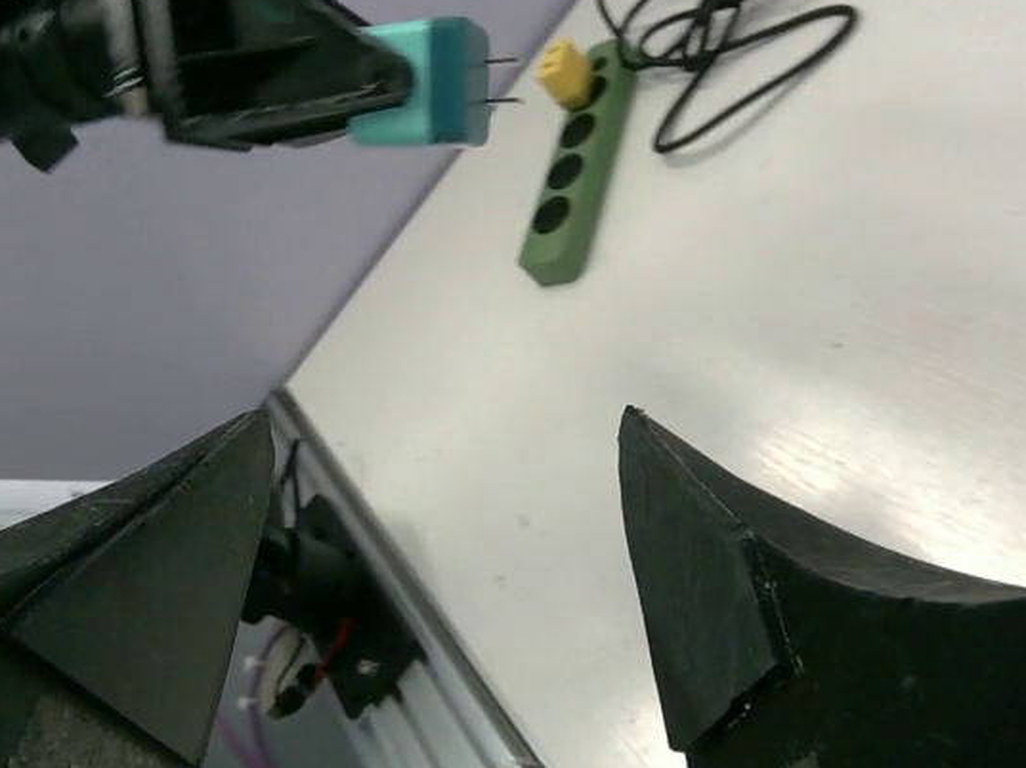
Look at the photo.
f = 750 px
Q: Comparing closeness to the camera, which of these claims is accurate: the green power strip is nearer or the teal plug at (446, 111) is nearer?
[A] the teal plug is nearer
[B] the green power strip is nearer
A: A
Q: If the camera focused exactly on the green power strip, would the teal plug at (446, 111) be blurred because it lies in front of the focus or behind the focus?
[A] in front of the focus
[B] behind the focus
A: A
